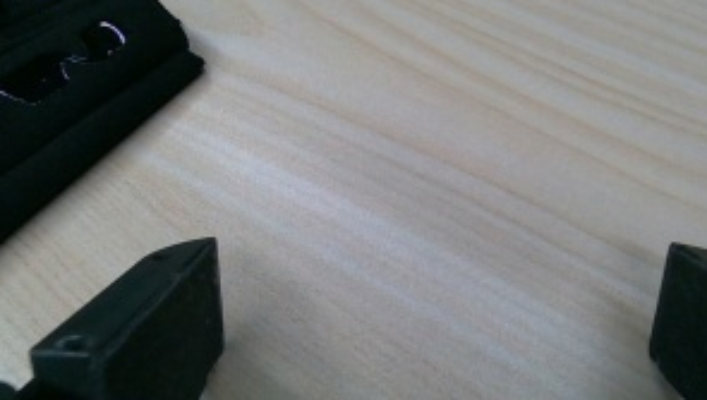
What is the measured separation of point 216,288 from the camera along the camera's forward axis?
0.087 metres

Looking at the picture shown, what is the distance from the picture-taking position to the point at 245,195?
0.122m

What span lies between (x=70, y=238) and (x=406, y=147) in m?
0.079

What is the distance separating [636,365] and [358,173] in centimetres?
7.2

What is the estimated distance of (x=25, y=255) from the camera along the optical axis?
117 mm

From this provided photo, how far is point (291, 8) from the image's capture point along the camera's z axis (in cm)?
15.4

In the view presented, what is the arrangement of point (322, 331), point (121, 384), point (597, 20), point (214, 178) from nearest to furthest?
1. point (121, 384)
2. point (322, 331)
3. point (214, 178)
4. point (597, 20)

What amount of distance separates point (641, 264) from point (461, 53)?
0.071 metres

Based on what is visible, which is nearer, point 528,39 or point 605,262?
point 605,262

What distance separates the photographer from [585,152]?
0.406ft

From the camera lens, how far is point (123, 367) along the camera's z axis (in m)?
0.059

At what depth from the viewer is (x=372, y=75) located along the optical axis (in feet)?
0.458

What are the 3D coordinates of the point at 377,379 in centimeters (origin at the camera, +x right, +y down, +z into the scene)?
(0.5, 3.5, 10.0)

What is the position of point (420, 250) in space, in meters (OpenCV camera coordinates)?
(0.015, 0.011, 0.113)

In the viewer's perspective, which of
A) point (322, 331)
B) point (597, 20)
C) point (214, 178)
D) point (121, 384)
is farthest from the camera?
point (597, 20)

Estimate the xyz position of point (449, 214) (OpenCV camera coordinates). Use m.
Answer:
(0.022, 0.003, 0.117)

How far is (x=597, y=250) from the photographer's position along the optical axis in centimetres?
11.0

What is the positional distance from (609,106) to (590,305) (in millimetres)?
55

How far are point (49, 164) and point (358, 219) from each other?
0.070 metres

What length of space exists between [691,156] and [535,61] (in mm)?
46

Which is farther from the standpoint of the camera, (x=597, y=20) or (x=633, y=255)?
(x=597, y=20)

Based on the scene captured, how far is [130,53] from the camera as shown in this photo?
13.3 centimetres

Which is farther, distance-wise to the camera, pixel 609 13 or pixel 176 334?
pixel 609 13
